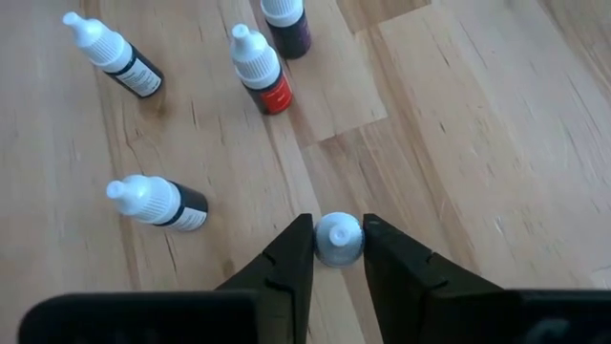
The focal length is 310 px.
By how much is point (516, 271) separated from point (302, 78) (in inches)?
4.93

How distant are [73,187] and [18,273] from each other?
46 millimetres

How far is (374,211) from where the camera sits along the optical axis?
0.436 ft

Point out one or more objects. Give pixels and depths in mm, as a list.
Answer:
- white-capped bottle [339,237]: 91 mm

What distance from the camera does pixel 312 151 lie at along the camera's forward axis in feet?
0.472

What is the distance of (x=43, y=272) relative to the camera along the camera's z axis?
14.6cm

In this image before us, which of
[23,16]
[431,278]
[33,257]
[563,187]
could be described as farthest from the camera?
[23,16]

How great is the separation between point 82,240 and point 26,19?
0.153m

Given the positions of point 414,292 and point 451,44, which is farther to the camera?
point 451,44

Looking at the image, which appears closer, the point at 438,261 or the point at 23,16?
the point at 438,261

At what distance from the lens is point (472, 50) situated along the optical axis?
147 mm

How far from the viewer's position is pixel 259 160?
0.480 ft

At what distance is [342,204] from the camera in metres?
0.136

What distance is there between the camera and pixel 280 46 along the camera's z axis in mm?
150

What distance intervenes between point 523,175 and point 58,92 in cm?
24.2

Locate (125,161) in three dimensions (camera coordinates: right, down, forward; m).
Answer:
(-0.093, -0.006, 0.156)

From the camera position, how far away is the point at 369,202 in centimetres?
13.4

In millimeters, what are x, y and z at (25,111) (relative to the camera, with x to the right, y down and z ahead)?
(-161, -35, 174)
